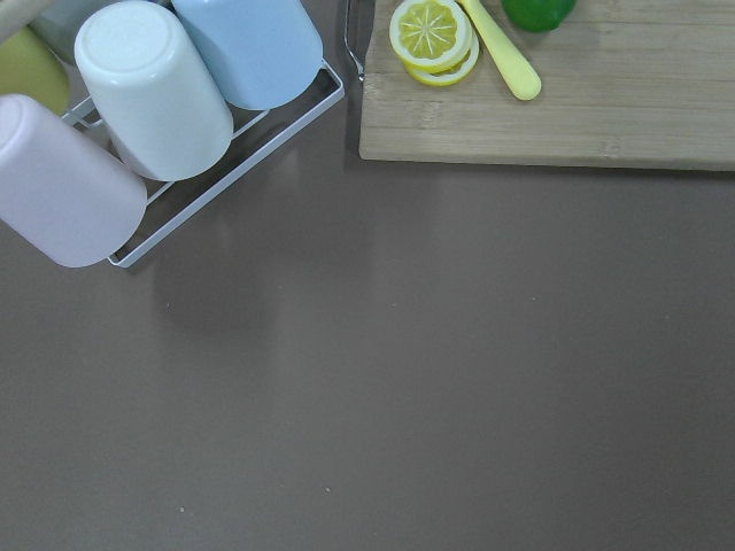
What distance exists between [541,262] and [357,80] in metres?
0.204

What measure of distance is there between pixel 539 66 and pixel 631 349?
22.3 cm

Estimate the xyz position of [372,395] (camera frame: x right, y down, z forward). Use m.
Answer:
(0.003, 0.087, 0.397)

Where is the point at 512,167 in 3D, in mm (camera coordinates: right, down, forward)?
(111, -86, 411)

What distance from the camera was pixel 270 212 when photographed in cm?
42.2

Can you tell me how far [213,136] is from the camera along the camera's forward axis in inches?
12.88

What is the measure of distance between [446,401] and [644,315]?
158 millimetres

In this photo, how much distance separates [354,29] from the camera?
0.437 m

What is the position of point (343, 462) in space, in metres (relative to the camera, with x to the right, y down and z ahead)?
(-0.018, 0.135, 0.393)

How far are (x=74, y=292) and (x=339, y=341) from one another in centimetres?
21.7

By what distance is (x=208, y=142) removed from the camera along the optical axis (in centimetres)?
32.7

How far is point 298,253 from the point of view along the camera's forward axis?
416mm

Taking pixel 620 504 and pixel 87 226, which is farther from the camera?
pixel 620 504

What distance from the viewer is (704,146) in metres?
0.391

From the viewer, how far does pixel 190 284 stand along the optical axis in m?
0.420

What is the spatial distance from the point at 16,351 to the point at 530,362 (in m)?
0.399

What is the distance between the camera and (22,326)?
426mm

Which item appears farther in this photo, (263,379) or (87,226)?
(263,379)

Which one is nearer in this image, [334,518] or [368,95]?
[334,518]

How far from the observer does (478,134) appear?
405 mm

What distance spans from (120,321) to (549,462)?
341 mm
